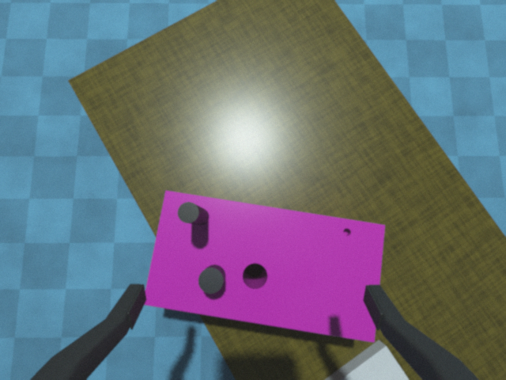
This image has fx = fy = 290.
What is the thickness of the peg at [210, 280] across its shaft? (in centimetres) 1.8 centimeters
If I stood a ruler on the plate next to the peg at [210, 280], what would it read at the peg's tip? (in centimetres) 2.1 centimeters
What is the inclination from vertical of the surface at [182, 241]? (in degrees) 90°
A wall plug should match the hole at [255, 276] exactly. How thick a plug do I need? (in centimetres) 1.9 centimeters
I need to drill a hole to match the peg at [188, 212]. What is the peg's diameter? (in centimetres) 1.3 centimeters
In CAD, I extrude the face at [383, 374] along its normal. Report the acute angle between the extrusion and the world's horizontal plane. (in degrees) 90°
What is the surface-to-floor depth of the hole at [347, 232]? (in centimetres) 0.7 centimeters
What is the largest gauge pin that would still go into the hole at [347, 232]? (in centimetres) 0.6 centimeters
